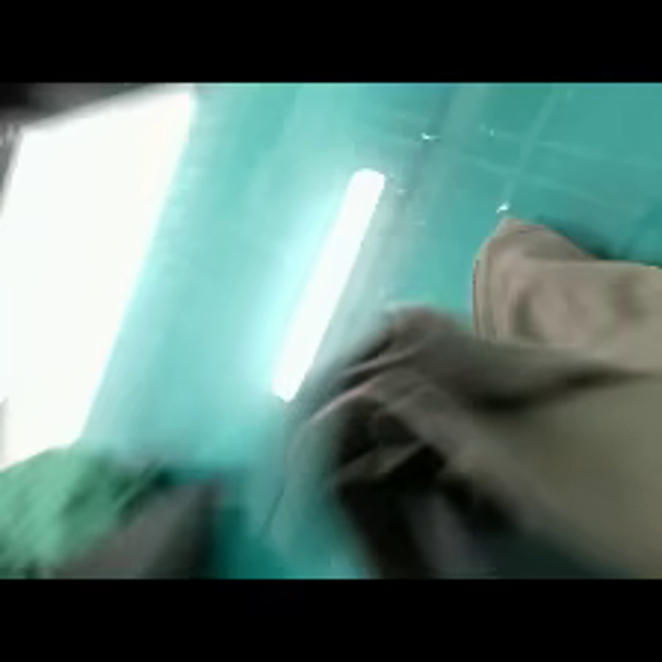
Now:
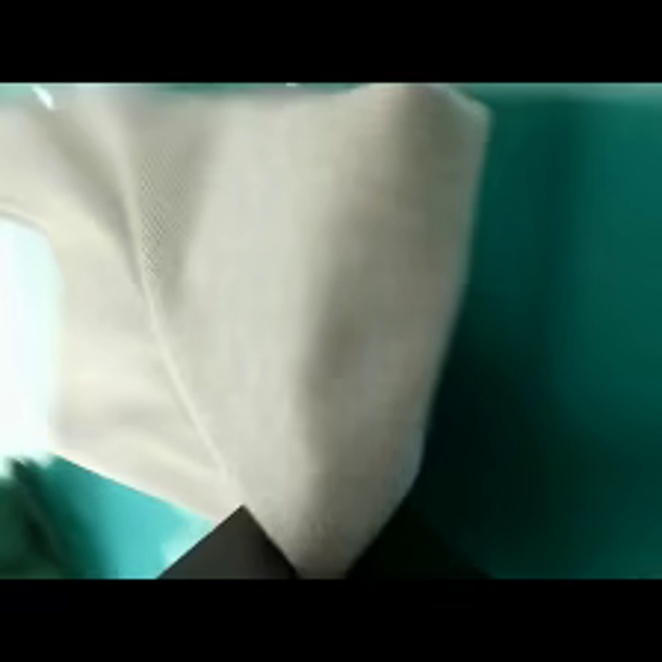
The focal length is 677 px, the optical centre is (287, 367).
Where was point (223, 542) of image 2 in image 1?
on the gripper
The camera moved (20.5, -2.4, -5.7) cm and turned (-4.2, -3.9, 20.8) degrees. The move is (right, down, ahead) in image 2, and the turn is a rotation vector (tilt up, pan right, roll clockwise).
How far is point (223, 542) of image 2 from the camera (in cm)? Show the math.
Same point in image 1: it moves with the camera, so can't triangulate
Estimated depth ~ 11.8 cm
